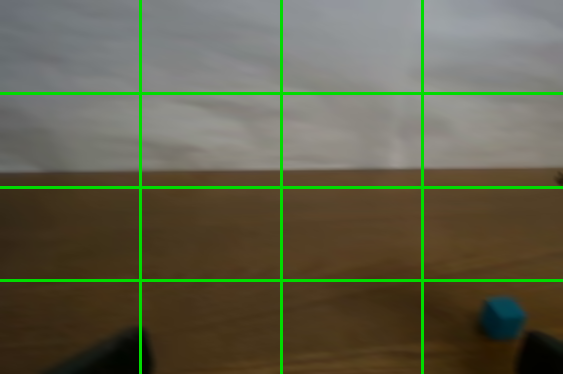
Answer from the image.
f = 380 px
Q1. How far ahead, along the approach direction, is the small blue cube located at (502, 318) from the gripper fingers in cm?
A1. approx. 19.6 cm

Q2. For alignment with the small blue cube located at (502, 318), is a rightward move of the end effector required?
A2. yes

